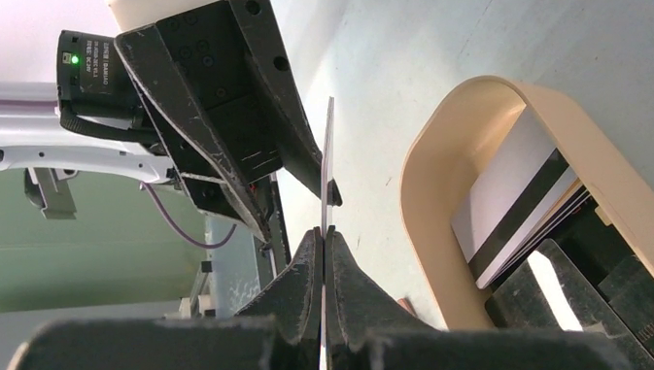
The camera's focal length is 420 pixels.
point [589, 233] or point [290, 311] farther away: point [589, 233]
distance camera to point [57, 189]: 97 centimeters
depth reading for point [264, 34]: 22 centimeters
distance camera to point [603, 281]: 16 centimeters
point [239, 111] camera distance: 23 centimeters
